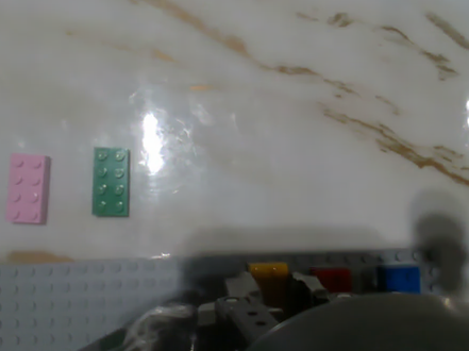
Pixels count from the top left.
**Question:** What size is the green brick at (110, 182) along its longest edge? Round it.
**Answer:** roughly 3 centimetres

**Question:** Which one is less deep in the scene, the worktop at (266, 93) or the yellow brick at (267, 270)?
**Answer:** the yellow brick

